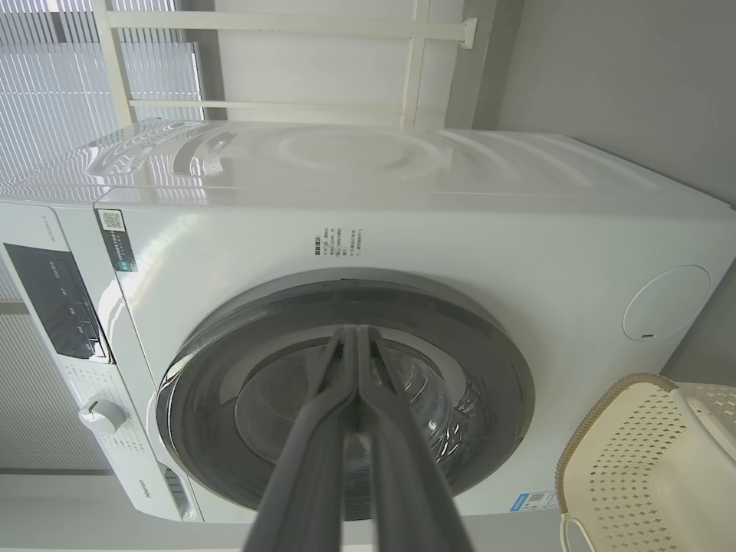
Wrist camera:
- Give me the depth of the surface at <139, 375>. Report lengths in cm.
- 43.6 centimeters.
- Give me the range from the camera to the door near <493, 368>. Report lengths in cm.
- 41.1 centimeters.
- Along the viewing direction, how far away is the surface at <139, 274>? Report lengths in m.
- 0.363 meters.
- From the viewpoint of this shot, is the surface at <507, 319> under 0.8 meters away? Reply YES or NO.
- YES.
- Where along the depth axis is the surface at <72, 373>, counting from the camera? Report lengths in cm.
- 43.5 centimeters.
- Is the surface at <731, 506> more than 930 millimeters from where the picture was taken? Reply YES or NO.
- NO.
